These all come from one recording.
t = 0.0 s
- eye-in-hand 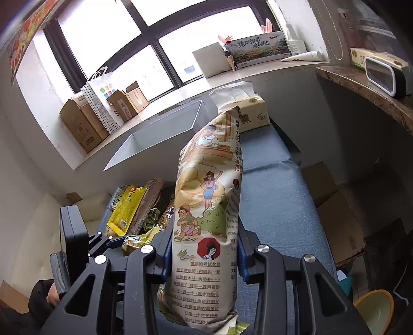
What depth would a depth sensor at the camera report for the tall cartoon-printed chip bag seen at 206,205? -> 8.6 centimetres.
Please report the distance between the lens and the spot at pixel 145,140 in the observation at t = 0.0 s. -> 54.0 centimetres.
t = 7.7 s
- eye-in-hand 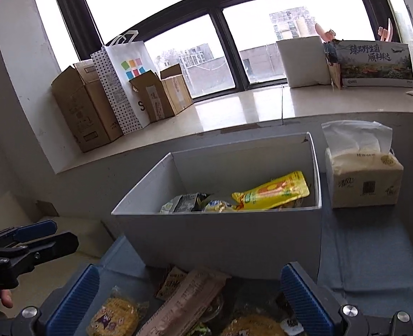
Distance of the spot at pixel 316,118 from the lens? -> 40.1 centimetres.
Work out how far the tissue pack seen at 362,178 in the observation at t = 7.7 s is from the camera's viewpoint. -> 28.7 centimetres.
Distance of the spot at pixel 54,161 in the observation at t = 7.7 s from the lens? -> 81.3 centimetres.
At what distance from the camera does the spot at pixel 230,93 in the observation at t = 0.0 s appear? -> 39.5 centimetres.
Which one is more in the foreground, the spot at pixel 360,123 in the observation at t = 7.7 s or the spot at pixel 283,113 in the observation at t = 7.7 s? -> The spot at pixel 360,123 in the observation at t = 7.7 s.
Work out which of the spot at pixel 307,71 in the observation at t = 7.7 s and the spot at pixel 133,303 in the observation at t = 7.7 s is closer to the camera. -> The spot at pixel 133,303 in the observation at t = 7.7 s.
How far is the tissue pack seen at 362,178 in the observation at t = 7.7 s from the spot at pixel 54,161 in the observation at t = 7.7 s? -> 106.2 centimetres.
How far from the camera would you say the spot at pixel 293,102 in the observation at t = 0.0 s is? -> 45.4 centimetres.
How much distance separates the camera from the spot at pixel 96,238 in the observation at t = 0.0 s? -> 22.4 centimetres.
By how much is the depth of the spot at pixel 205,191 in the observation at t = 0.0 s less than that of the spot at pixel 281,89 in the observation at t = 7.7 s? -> 67.4 centimetres.
